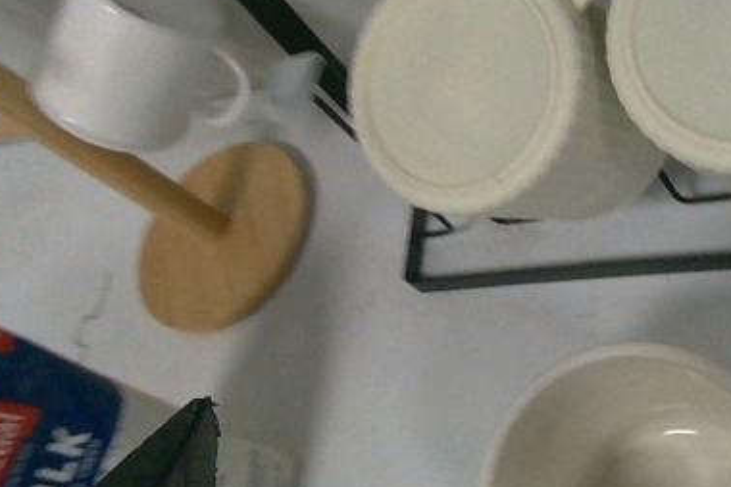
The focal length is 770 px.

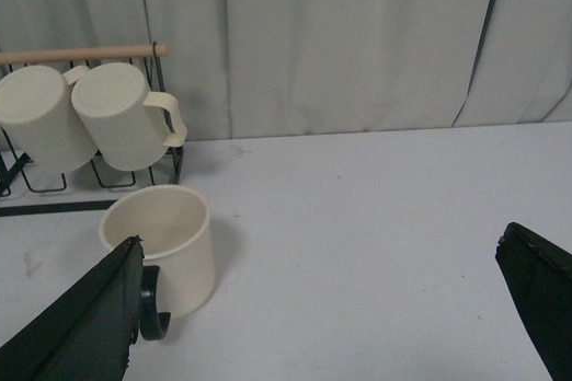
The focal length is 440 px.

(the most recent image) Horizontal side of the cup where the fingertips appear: right
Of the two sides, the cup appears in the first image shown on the right.
